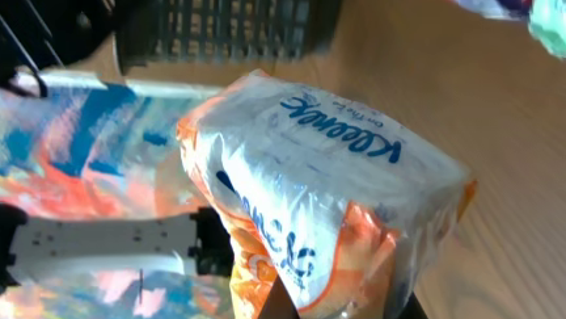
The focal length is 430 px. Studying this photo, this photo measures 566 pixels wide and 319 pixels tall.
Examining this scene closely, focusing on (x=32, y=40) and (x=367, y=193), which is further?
(x=32, y=40)

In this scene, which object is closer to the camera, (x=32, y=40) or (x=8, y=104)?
(x=32, y=40)

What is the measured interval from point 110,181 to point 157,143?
16.8cm

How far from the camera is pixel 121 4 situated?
0.900 ft

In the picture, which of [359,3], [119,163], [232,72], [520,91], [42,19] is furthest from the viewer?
[119,163]

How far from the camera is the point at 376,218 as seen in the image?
6.4cm

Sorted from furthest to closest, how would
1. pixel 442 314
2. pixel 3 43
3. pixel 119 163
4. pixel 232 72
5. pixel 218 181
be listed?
pixel 119 163 > pixel 232 72 > pixel 442 314 > pixel 3 43 > pixel 218 181

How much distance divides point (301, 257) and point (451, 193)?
0.092 feet

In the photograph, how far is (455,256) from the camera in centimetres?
29.7

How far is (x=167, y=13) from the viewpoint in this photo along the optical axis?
52.5 cm

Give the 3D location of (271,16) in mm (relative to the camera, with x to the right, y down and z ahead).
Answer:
(-14, -188, 558)

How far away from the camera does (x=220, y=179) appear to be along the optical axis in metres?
0.094

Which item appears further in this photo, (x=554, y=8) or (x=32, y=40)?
(x=32, y=40)

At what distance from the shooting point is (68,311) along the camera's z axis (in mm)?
1569

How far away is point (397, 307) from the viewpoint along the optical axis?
6.6 centimetres

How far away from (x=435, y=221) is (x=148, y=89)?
1.060m

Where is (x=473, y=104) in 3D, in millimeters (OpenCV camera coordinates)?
(133, -38, 283)

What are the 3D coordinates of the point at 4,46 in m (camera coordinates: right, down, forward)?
(-0.176, -0.072, 0.287)

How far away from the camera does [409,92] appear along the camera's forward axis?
0.375m

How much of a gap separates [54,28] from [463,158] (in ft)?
0.906

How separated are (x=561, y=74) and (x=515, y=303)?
0.438 ft

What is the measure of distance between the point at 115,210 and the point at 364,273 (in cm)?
126.2

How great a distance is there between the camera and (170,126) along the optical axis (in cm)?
113.3
